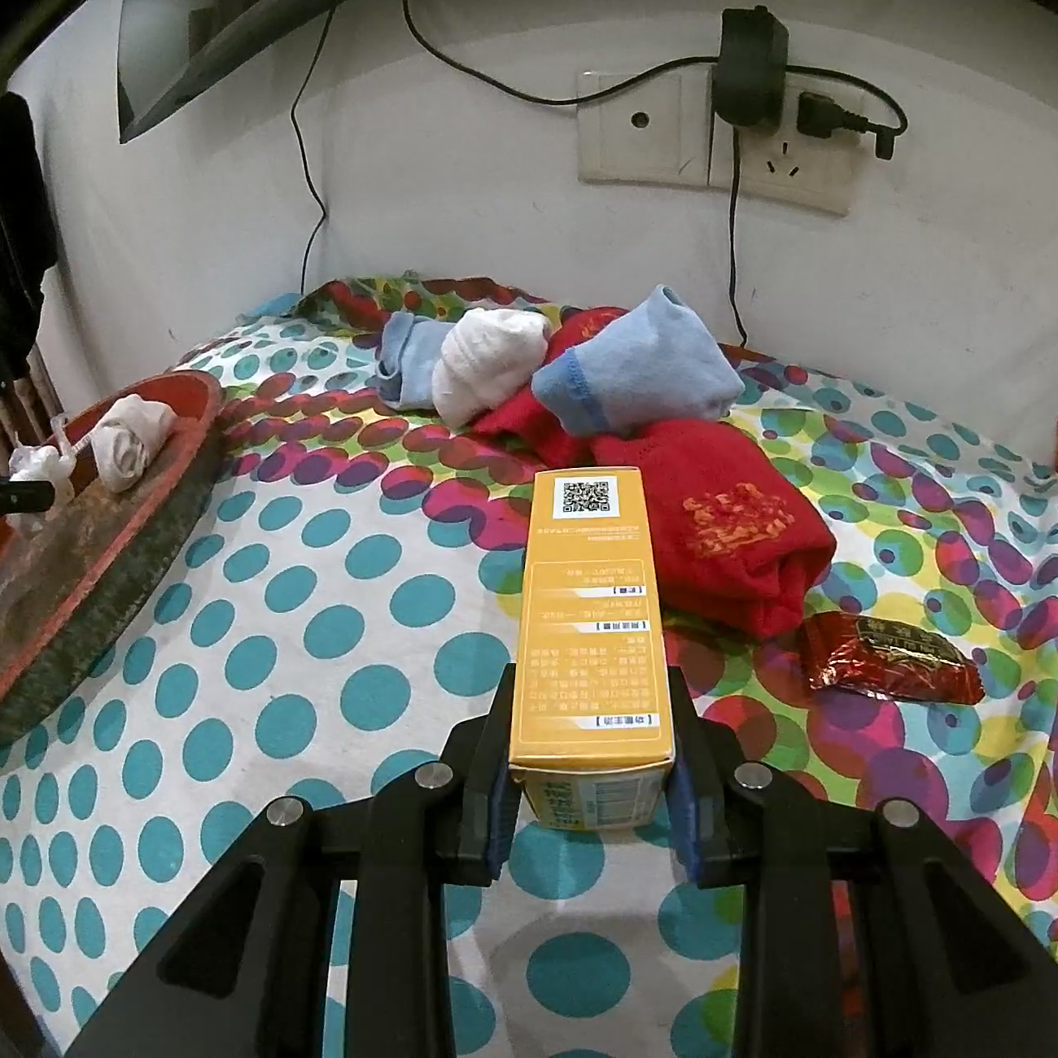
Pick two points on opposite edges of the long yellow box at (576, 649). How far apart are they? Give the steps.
Actual size ≈ 2.9 cm
Endpoints: (517, 652), (664, 646)
Size in the image = √((664 − 517)² + (652 − 646)²) = 147 px
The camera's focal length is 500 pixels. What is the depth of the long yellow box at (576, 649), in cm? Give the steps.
Distance from the camera = focal length × actual size / size in the image = 500 × 2.9 / 147 = 9.9 cm
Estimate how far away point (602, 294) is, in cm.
31.8
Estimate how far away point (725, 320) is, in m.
0.30
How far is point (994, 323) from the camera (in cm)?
21.3
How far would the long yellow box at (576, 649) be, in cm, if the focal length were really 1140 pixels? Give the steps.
Distance from the camera = focal length × actual size / size in the image = 1140 × 2.9 / 147 = 22.5 cm
